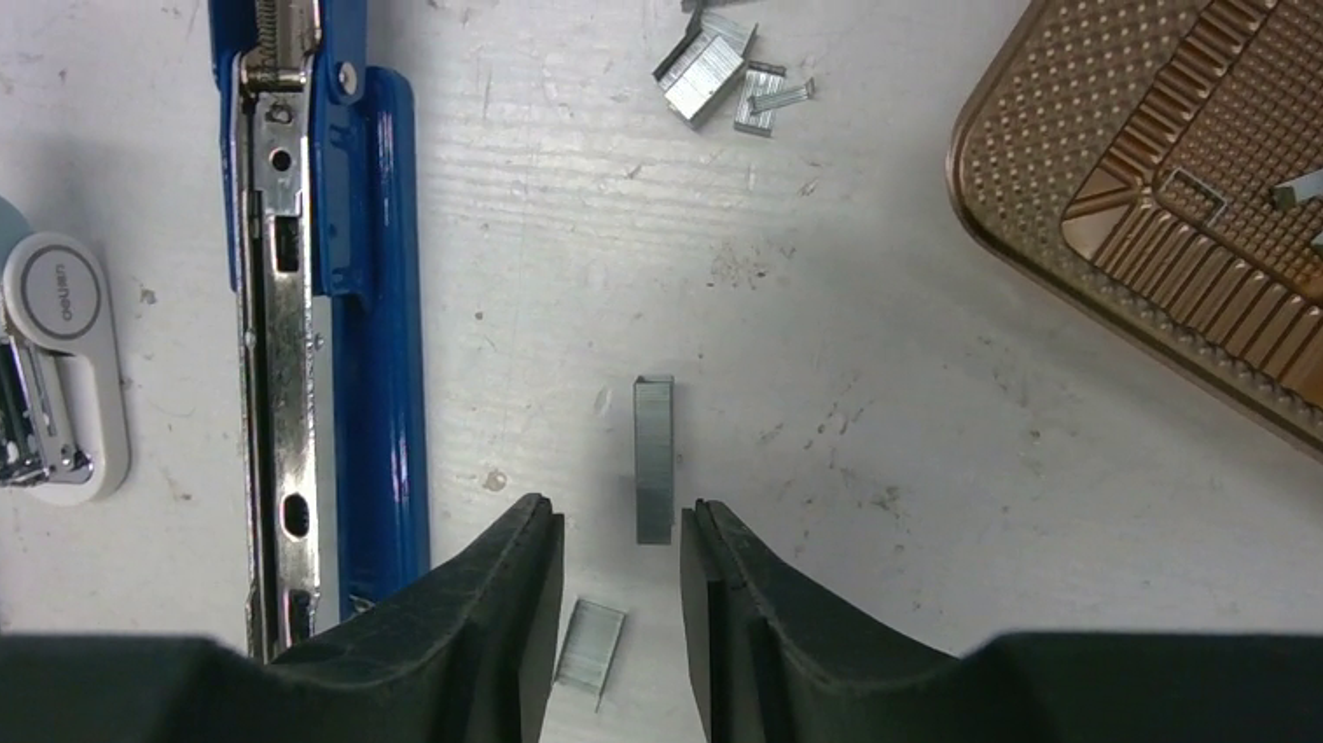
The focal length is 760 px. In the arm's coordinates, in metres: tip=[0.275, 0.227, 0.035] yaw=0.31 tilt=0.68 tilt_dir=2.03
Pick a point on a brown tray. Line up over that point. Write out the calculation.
Brown tray: pixel (1159, 263)
Spot straight below the gripper: (636, 472)
Offset right in the image ≈ 0.105 m
Offset up in the image ≈ 0.048 m
Image right, in the arm's axes = (cos(yaw), sin(yaw)) = (cos(0.31), sin(0.31)) = (0.952, 0.305)
Image up, in the arm's axes = (-sin(yaw), cos(yaw)) = (-0.305, 0.952)
Move = offset right × image right + offset up × image up = 0.105 × (0.952, 0.305) + 0.048 × (-0.305, 0.952) = (0.085, 0.078) m
New position = tip + move = (0.275, 0.227) + (0.085, 0.078) = (0.360, 0.305) m
Length of the move = √(0.085² + 0.078²) = 0.115 m
Already lined up (within 0.02 m)? 0.115 ≥ 0.02, so no
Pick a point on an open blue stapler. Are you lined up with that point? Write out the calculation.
Open blue stapler: pixel (329, 298)
Spot straight below the gripper: (636, 472)
Offset right in the image ≈ -0.060 m
Offset up in the image ≈ 0.040 m
Image right, in the arm's axes = (cos(yaw), sin(yaw)) = (cos(0.31), sin(0.31)) = (0.952, 0.305)
Image up, in the arm's axes = (-sin(yaw), cos(yaw)) = (-0.305, 0.952)
Move = offset right × image right + offset up × image up = -0.060 × (0.952, 0.305) + 0.040 × (-0.305, 0.952) = (-0.069, 0.020) m
New position = tip + move = (0.275, 0.227) + (-0.069, 0.020) = (0.206, 0.247) m
Length of the move = √((-0.069)² + 0.020²) = 0.072 m
Lined up (within 0.02 m)? 0.072 ≥ 0.02, so no
